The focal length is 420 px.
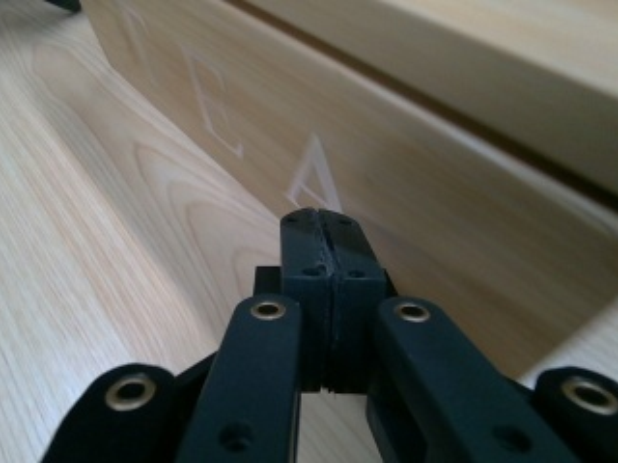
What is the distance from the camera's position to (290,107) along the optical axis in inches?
3.58

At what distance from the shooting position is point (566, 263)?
0.070m

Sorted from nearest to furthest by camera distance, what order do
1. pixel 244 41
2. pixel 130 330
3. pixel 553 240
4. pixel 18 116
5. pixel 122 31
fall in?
pixel 553 240
pixel 244 41
pixel 130 330
pixel 122 31
pixel 18 116

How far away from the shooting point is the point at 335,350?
8.2 cm

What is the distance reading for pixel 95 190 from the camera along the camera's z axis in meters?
0.166

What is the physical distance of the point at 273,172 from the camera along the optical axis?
0.404 ft

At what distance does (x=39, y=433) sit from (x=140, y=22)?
14.3 centimetres

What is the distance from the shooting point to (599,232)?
0.063 m

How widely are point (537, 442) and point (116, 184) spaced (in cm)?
16.4

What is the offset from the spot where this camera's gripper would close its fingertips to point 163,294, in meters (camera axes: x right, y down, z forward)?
(-0.050, 0.014, 0.024)

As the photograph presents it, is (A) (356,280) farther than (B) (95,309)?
No

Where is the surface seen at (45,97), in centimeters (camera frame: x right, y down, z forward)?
(-13.6, -6.9, 20.6)

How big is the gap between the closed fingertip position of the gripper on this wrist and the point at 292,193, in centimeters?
1.8

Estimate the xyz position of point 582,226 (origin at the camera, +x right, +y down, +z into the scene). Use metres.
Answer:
(0.040, -0.001, 0.064)

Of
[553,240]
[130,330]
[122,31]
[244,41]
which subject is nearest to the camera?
[553,240]

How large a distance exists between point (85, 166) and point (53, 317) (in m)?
0.070

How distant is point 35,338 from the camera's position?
130 mm

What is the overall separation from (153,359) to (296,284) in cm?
7.0

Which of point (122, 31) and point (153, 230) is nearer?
point (153, 230)

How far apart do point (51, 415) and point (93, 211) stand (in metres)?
0.076

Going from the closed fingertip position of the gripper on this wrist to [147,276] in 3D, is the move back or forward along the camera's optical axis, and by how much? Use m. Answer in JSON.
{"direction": "forward", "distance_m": 0.028}

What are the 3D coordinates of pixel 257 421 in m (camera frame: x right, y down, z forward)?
(-0.006, 0.023, 0.049)

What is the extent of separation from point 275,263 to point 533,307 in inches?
3.30

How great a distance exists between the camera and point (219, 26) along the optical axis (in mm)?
113

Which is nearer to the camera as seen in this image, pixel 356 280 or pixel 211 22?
pixel 356 280

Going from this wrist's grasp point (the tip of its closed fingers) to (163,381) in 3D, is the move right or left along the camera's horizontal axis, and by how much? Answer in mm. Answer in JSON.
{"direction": "left", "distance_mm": 22}

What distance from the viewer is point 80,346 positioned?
0.420ft
